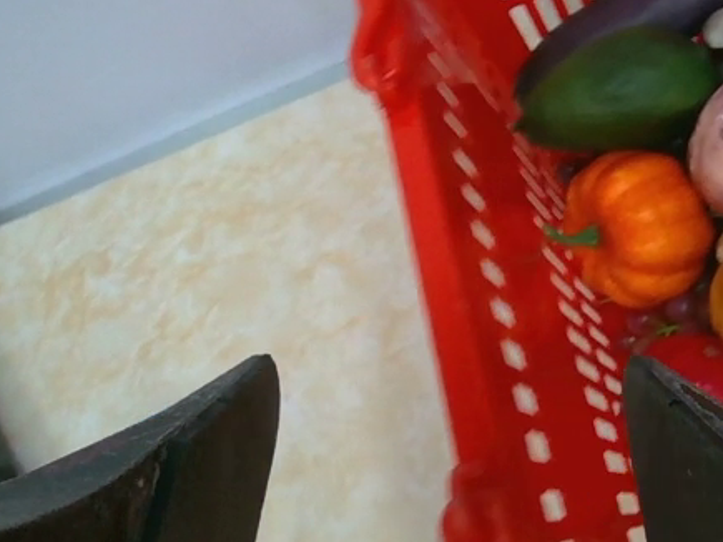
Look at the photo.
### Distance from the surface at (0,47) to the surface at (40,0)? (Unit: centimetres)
5.9 centimetres

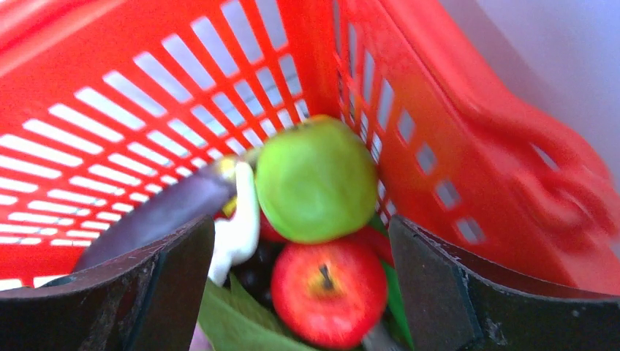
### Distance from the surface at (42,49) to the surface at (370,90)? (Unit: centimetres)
13.7 centimetres

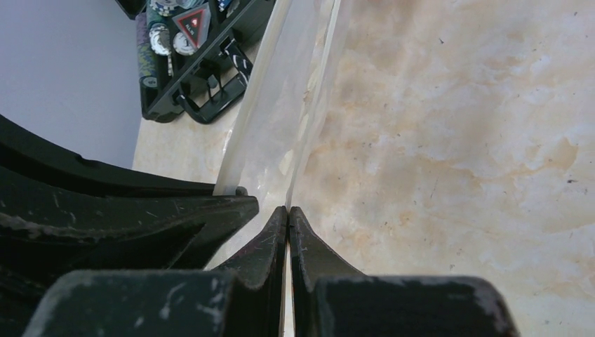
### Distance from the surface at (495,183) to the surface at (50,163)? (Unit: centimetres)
25.2 centimetres

